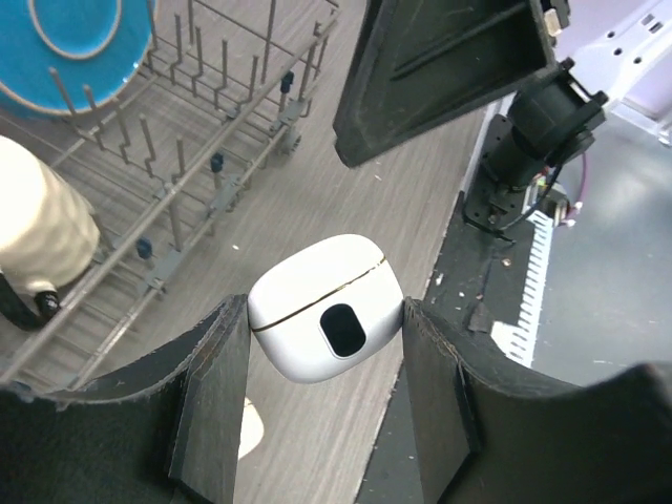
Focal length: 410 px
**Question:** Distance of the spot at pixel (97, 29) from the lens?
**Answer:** 323 millimetres.

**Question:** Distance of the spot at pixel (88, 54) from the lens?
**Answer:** 323 millimetres.

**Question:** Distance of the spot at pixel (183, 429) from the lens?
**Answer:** 77 millimetres.

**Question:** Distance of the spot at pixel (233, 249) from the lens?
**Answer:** 392 millimetres.

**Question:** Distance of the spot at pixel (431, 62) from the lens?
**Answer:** 146 millimetres.

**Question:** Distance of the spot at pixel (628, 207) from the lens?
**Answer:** 567 millimetres.

